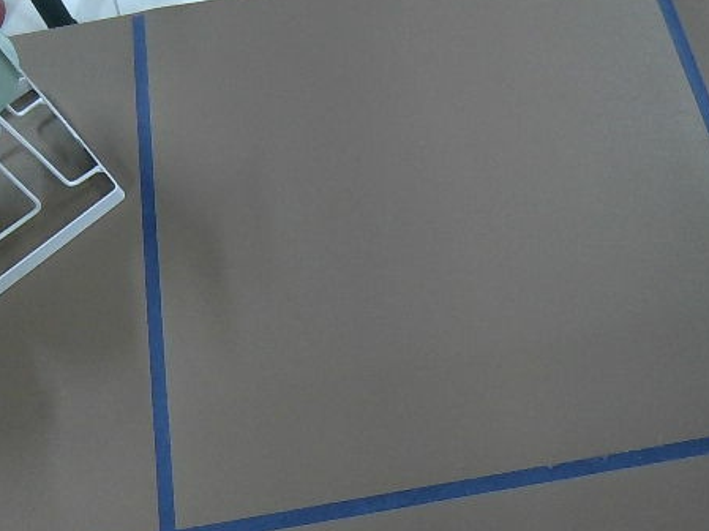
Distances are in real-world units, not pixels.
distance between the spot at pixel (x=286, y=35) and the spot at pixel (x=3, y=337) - 30 cm.
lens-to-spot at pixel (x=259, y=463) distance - 45 cm.
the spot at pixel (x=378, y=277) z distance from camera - 49 cm.
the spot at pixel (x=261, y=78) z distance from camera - 56 cm.
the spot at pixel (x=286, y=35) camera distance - 57 cm.
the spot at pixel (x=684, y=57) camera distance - 53 cm.
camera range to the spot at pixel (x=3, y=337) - 50 cm.
